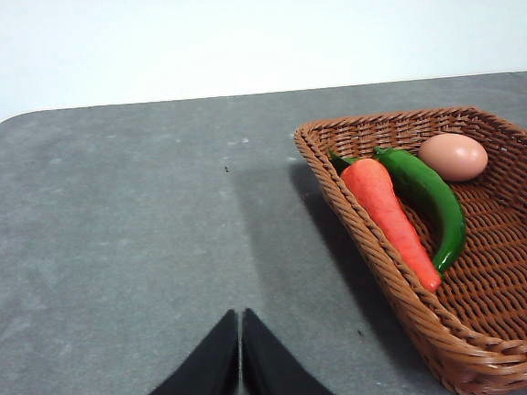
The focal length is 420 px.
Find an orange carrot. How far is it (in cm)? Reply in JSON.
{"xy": [367, 178], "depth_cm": 33.9}
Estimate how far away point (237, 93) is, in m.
0.726
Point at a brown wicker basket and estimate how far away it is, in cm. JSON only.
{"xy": [466, 327], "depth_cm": 18.5}
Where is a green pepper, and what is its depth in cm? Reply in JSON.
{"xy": [420, 185], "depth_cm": 34.8}
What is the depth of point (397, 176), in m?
0.372
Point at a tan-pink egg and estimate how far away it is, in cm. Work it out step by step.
Location: (455, 155)
Endpoints: (433, 136), (477, 174)
Size in pixels = √((477 - 433)² + (174 - 136)²) = 58 px
Actual size ≈ 5.2 cm
Distance = focal length × actual size / size in pixels = 420 × 5.2 / 58 = 37.7 cm
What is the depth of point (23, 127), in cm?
65.1
